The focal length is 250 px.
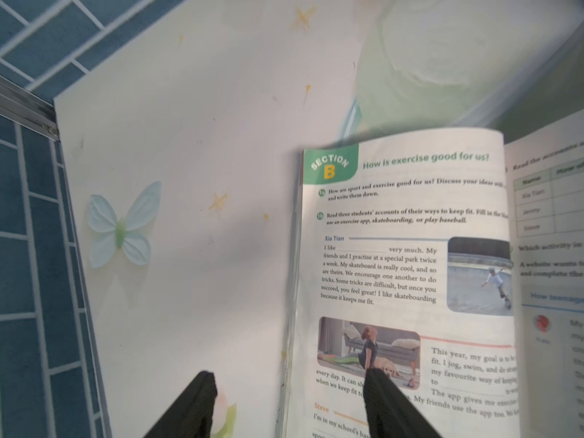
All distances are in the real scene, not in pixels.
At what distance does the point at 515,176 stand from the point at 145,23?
0.415m

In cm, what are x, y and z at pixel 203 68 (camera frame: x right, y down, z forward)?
(-9.8, -15.7, 28.0)

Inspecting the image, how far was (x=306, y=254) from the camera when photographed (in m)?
0.208

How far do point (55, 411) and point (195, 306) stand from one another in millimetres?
212

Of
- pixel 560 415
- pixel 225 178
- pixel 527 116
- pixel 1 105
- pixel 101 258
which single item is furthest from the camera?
pixel 1 105

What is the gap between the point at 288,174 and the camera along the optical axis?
0.227 metres

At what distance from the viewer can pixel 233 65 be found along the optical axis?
0.878ft

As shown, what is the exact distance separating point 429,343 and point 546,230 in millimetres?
101

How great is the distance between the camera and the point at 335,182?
0.682 feet

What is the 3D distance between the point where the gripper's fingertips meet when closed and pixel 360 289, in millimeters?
104

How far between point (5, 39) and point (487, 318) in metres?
0.513

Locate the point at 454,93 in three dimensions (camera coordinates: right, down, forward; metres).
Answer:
(0.128, -0.092, 0.198)

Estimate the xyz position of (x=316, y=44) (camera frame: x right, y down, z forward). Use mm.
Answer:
(23, -156, 242)

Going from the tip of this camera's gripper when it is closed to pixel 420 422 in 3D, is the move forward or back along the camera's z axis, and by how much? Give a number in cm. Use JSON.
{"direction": "back", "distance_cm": 3.1}

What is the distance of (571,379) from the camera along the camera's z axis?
0.468 ft

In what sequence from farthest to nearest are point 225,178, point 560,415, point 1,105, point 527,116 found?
point 1,105, point 225,178, point 527,116, point 560,415

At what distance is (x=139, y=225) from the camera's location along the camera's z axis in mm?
269

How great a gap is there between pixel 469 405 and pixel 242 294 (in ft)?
0.578

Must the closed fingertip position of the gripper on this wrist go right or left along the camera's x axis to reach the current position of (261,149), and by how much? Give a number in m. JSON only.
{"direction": "left", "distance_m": 0.030}

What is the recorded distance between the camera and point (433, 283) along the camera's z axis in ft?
0.522

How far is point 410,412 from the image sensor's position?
6.5cm

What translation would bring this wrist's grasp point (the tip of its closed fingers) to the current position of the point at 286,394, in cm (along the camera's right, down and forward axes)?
(-0.5, 8.0, 10.1)

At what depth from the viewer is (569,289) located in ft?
0.485

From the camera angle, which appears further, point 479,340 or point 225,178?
point 225,178

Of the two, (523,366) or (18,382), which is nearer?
(523,366)

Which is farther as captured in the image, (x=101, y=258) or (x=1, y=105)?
(x=1, y=105)

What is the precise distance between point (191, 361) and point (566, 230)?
0.990 feet
